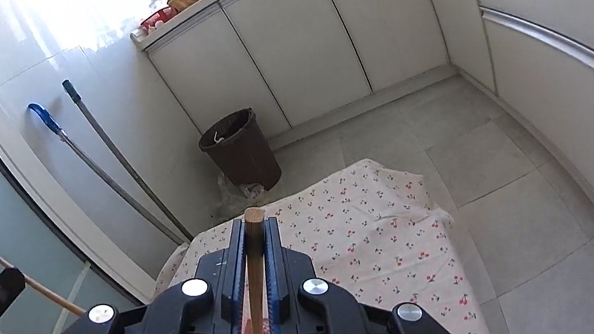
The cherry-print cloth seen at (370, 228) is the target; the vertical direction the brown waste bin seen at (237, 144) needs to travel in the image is down.
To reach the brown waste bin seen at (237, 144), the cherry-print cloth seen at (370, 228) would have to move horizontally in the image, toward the left.
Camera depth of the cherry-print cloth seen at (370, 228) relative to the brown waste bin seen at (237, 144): closer.
